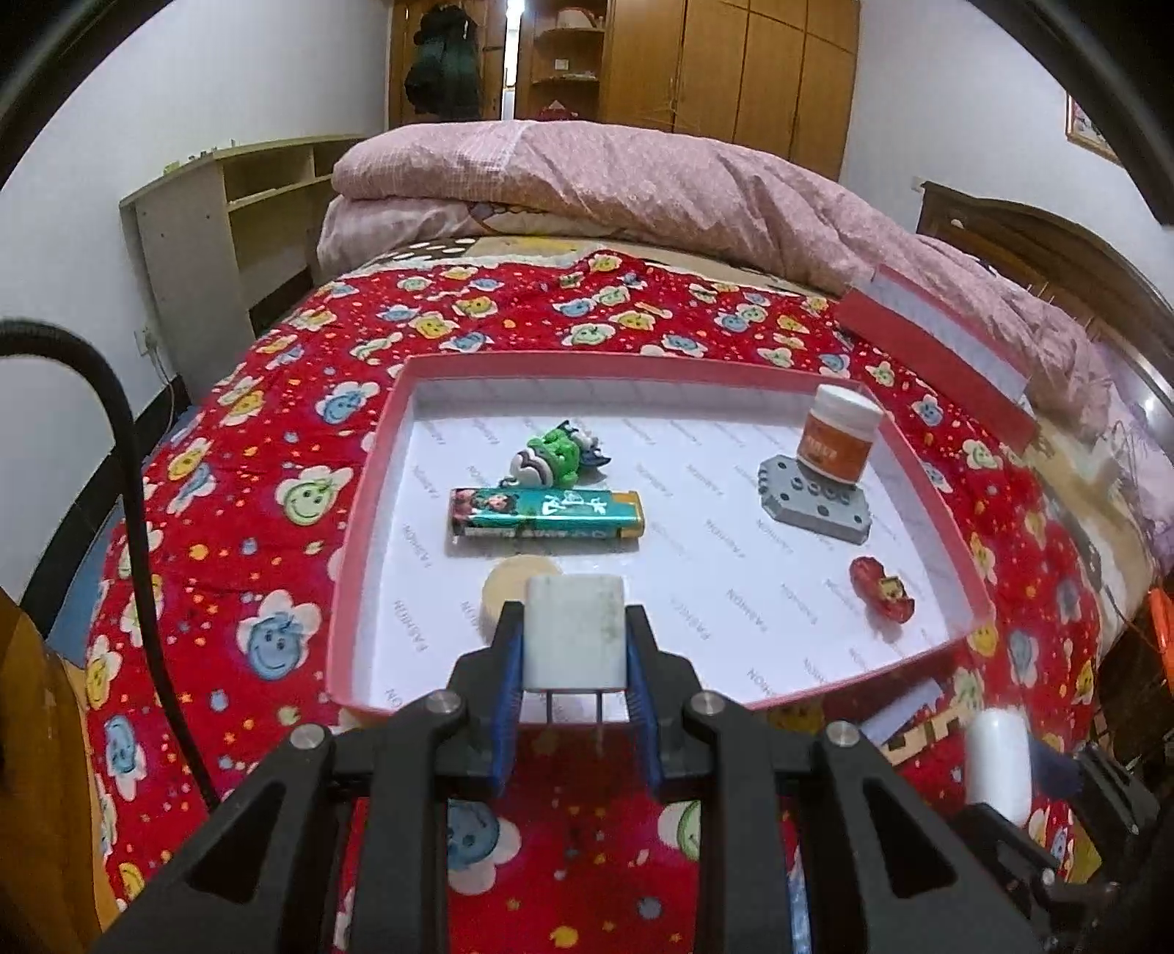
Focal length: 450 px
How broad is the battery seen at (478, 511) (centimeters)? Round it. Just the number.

2

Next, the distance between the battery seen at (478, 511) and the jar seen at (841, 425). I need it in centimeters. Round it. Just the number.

18

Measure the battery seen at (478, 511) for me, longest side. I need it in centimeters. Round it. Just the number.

8

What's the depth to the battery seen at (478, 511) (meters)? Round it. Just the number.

0.17

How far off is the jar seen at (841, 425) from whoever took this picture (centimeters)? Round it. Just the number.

19

